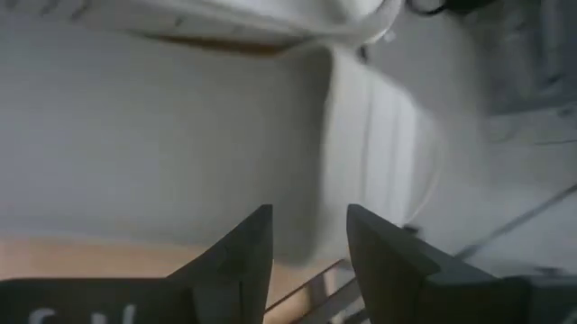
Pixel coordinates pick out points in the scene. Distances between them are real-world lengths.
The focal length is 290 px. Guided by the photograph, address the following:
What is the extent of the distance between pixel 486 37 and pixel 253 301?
2.630 m

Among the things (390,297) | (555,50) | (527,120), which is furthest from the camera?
(527,120)

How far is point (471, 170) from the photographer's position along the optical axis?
6.487 ft

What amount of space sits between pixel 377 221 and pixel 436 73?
6.614ft

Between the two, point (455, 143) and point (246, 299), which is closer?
point (246, 299)

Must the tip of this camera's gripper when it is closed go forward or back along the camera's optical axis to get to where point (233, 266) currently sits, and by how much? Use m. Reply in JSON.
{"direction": "back", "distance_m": 0.048}

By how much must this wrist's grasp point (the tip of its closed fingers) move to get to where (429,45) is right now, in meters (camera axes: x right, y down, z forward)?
(0.860, -0.742, 1.654)

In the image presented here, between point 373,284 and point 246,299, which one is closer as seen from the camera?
point 246,299

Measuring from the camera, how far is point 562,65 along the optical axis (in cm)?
209.0

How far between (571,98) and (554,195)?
1.026 meters

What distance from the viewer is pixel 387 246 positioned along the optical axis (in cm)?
7.3

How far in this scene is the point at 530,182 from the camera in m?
2.374

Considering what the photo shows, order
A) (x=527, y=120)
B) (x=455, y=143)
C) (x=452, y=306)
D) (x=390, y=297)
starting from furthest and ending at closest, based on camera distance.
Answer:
(x=527, y=120) > (x=455, y=143) > (x=390, y=297) > (x=452, y=306)

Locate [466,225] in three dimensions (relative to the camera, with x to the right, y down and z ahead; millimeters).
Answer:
(1208, 412, 1944)

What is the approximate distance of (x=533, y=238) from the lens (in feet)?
7.842

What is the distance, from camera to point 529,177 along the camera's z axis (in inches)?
93.15

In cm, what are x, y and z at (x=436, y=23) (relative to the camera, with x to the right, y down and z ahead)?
(93.8, -87.6, 180.4)

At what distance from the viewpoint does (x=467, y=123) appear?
6.402 ft

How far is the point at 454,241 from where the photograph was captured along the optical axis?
1.881 meters

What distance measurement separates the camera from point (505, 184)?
7.177 ft

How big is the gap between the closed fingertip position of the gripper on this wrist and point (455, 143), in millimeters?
2090

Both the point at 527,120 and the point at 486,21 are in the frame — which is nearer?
the point at 486,21

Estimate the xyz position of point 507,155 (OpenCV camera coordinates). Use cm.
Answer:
(168.0, -6.8, 220.0)

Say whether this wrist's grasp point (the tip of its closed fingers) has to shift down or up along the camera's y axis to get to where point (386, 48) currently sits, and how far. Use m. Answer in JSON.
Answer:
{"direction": "up", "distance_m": 0.652}

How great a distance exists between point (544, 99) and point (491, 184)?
0.748 metres

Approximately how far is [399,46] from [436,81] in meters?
0.365

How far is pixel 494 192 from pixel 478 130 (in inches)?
19.19
